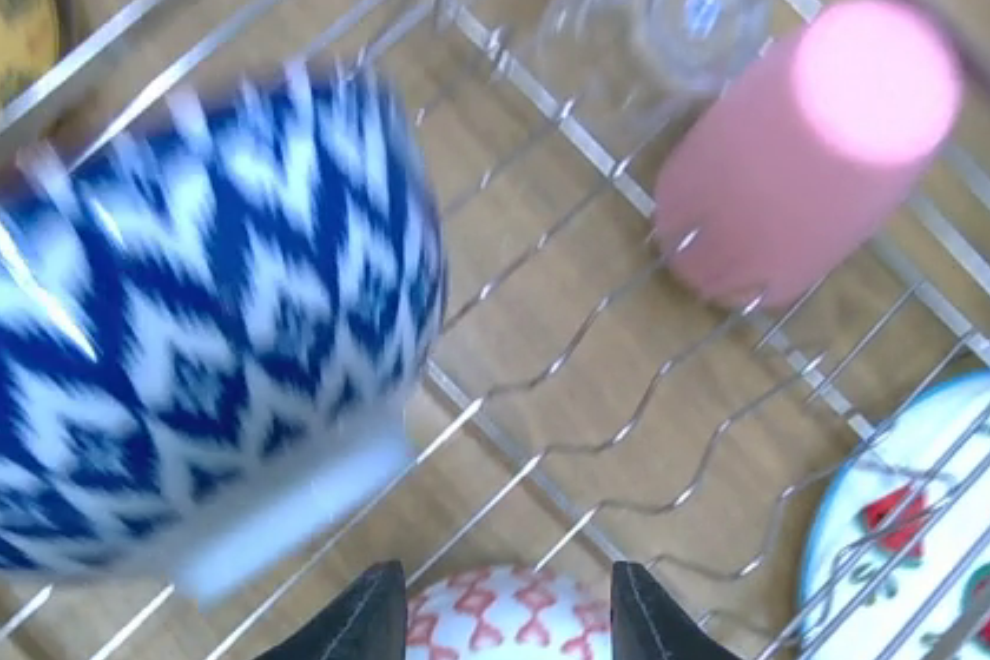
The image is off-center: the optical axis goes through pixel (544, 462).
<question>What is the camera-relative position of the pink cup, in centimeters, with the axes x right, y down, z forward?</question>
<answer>(8.3, -9.6, 27.2)</answer>
